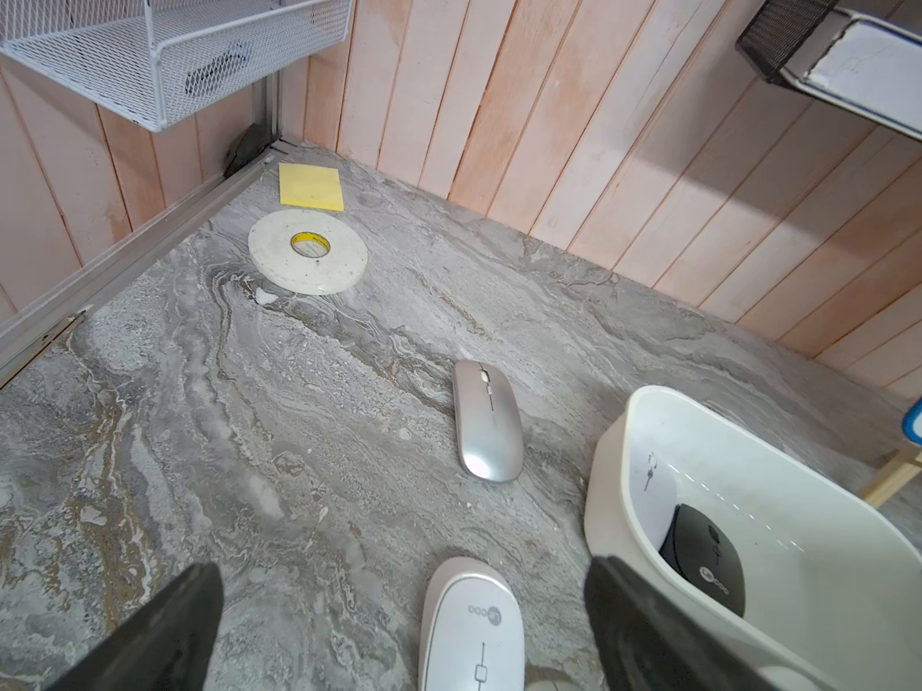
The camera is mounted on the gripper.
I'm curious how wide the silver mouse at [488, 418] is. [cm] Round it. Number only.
5

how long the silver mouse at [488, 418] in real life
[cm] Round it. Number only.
10

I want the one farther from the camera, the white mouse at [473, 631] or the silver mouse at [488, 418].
silver mouse

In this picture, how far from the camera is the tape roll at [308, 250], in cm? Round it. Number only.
41

